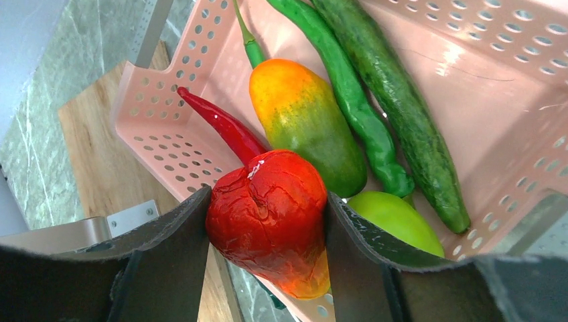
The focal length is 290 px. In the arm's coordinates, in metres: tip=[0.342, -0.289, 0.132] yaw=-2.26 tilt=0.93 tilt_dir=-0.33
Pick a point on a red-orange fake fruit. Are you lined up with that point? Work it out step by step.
Red-orange fake fruit: at (268, 215)
Going straight down, the gripper lands at: (271, 196)
Offset right in the image ≈ 0.015 m
Offset up in the image ≈ -0.001 m
Image right, in the arm's axes = (cos(yaw), sin(yaw)) = (cos(-2.26), sin(-2.26)) = (-0.636, -0.772)
Image up, in the arm's axes = (-sin(yaw), cos(yaw)) = (0.772, -0.636)
Move = offset right × image right + offset up × image up = 0.015 × (-0.636, -0.772) + (-0.001) × (0.772, -0.636) = (-0.010, -0.011) m
Target = tip + move = (0.342, -0.289) + (-0.010, -0.011) = (0.332, -0.300) m
Length of the move = √((-0.010)² + (-0.011)²) = 0.015 m
Lined up (within 0.02 m)? 0.015 < 0.02, so yes
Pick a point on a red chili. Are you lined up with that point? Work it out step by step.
Red chili: at (221, 124)
Going straight down, the gripper lands at: (271, 196)
Offset right in the image ≈ -0.096 m
Offset up in the image ≈ 0.048 m
Image right, in the arm's axes = (cos(yaw), sin(yaw)) = (cos(-2.26), sin(-2.26)) = (-0.636, -0.772)
Image up, in the arm's axes = (-sin(yaw), cos(yaw)) = (0.772, -0.636)
Move = offset right × image right + offset up × image up = -0.096 × (-0.636, -0.772) + 0.048 × (0.772, -0.636) = (0.098, 0.044) m
Target = tip + move = (0.342, -0.289) + (0.098, 0.044) = (0.440, -0.245) m
Length of the move = √(0.098² + 0.044²) = 0.107 m
Lined up (within 0.02 m)? 0.107 ≥ 0.02, so no
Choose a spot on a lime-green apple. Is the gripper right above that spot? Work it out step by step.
Lime-green apple: at (395, 221)
Going straight down, the gripper lands at: (271, 196)
Offset right in the image ≈ 0.057 m
Offset up in the image ≈ -0.017 m
Image right, in the arm's axes = (cos(yaw), sin(yaw)) = (cos(-2.26), sin(-2.26)) = (-0.636, -0.772)
Image up, in the arm's axes = (-sin(yaw), cos(yaw)) = (0.772, -0.636)
Move = offset right × image right + offset up × image up = 0.057 × (-0.636, -0.772) + (-0.017) × (0.772, -0.636) = (-0.049, -0.033) m
Target = tip + move = (0.342, -0.289) + (-0.049, -0.033) = (0.293, -0.322) m
Length of the move = √((-0.049)² + (-0.033)²) = 0.059 m
Lined up (within 0.02 m)? 0.059 ≥ 0.02, so no
